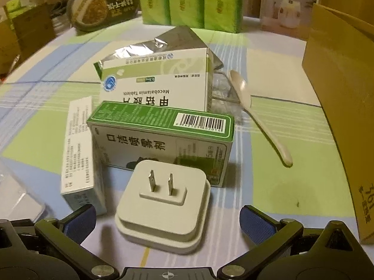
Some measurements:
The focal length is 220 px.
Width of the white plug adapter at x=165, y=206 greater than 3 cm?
Yes

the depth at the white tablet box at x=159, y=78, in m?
0.203 m

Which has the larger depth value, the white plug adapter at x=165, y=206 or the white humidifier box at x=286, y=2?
The white humidifier box

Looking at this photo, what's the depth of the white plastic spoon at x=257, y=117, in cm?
23.8 cm

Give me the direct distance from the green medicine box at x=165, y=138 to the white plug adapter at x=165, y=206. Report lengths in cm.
4.9 cm

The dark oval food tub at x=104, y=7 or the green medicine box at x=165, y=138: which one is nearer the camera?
The green medicine box

